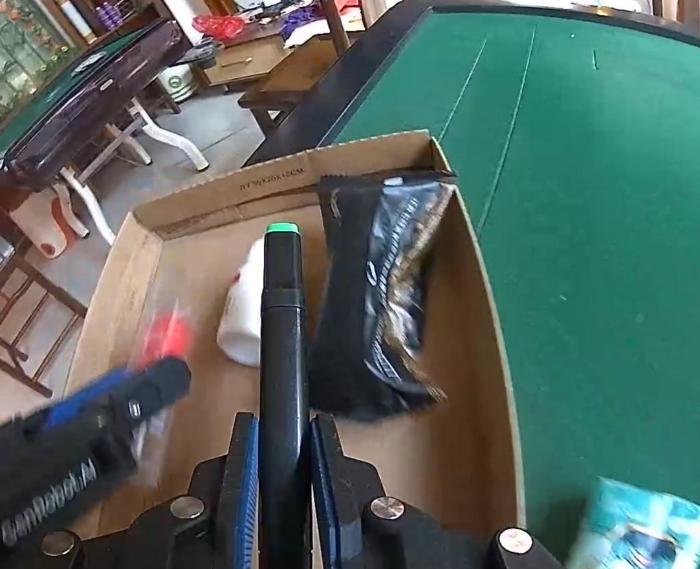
the spot at (371, 473) depth (from camera) - 9.3 cm
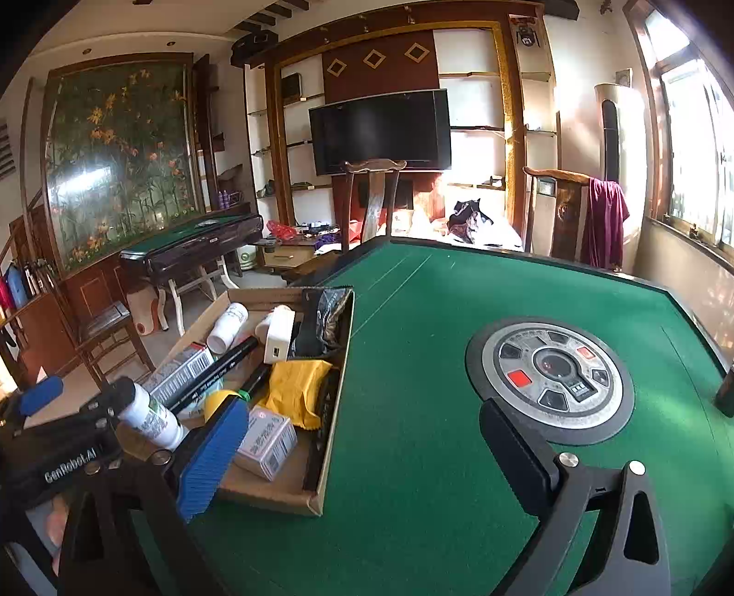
the spot at (243, 348) depth (from camera) - 28.8 cm
